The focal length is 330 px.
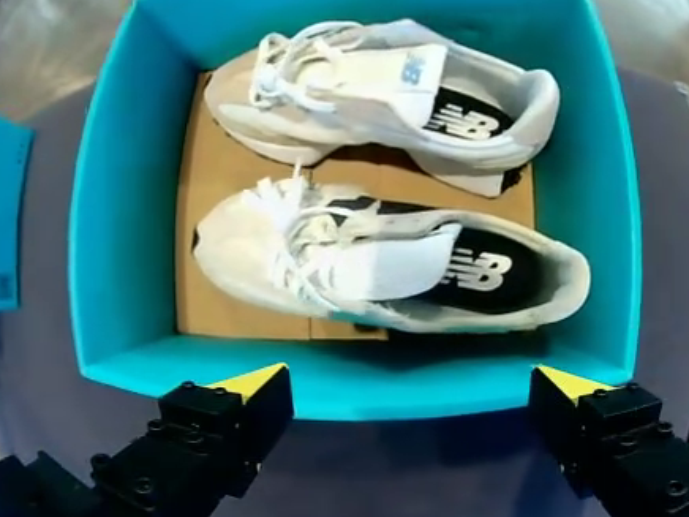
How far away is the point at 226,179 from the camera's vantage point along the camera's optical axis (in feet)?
0.994

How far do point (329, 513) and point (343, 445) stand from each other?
0.341ft

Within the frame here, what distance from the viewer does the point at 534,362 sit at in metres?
0.186

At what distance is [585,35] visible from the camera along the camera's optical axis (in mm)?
151

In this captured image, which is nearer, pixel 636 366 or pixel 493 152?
pixel 493 152

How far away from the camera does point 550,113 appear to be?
0.161 meters

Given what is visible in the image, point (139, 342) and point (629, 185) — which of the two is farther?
point (139, 342)

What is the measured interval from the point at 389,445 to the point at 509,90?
334 millimetres

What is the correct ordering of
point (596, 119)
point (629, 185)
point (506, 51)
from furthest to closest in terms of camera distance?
point (506, 51) → point (596, 119) → point (629, 185)

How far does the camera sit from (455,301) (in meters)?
0.238

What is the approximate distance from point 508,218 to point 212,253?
9.99 inches

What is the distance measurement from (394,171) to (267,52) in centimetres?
15.0

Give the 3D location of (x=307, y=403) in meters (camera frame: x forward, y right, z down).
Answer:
(0.159, -0.021, 0.074)

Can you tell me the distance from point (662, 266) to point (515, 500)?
0.332 meters

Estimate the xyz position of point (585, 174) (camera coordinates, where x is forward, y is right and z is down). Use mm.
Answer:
(184, 167, -60)

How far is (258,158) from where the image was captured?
29.9cm

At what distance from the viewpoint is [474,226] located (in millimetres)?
199

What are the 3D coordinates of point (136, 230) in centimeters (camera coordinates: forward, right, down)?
(24.9, -18.3, -2.2)

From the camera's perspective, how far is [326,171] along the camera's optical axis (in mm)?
294

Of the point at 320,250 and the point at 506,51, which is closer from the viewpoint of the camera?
the point at 320,250

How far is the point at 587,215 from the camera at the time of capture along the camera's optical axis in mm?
186

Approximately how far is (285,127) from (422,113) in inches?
4.25

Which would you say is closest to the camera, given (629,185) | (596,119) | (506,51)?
(629,185)
